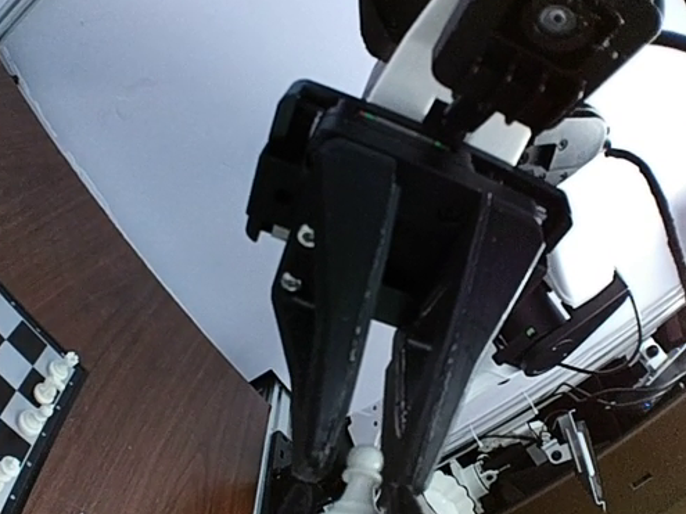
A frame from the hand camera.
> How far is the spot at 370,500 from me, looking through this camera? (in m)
0.086 metres
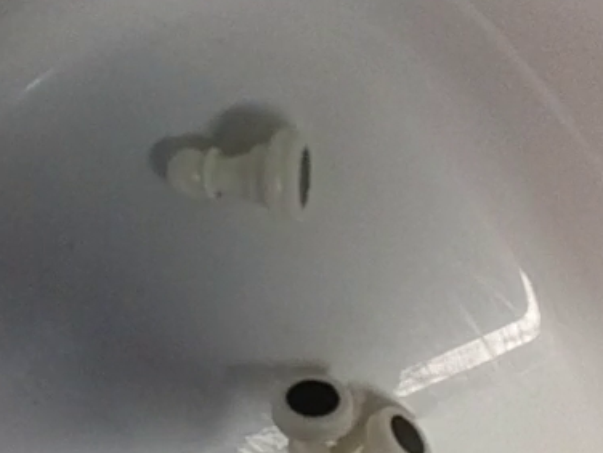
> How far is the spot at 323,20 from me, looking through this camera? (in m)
0.088 metres
